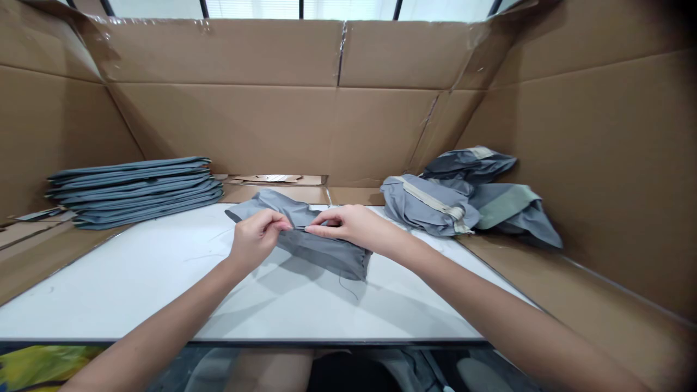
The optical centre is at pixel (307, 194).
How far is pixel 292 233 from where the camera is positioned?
0.252 meters

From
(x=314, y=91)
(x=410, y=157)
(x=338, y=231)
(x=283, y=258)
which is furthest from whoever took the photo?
(x=410, y=157)

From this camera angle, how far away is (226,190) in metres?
0.690

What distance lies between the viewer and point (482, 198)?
1.443ft

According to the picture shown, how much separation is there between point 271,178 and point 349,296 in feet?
2.171

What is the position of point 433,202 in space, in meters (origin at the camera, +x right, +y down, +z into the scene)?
(0.353, 0.028, 0.477)

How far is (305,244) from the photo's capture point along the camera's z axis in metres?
0.252

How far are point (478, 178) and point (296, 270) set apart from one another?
59.7 cm

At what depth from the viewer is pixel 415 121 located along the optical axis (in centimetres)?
56.3

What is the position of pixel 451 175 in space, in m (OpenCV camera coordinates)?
(0.481, -0.086, 0.567)

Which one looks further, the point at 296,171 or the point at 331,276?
the point at 296,171

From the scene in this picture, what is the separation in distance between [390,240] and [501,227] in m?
0.416

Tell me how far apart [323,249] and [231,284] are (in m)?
0.130

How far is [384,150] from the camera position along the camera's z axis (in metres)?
0.625

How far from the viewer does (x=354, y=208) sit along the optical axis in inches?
8.36

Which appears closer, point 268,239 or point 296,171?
point 268,239

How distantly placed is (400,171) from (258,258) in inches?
26.47

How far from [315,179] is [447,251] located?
582mm

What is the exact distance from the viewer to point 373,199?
61.2 centimetres

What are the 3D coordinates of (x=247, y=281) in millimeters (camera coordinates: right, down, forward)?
(-104, 201, 298)

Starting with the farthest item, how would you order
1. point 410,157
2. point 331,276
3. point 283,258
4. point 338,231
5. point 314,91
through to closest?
point 410,157 > point 314,91 > point 283,258 > point 331,276 > point 338,231

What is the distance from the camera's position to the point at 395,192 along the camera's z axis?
521mm

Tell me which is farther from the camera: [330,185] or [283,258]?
[330,185]
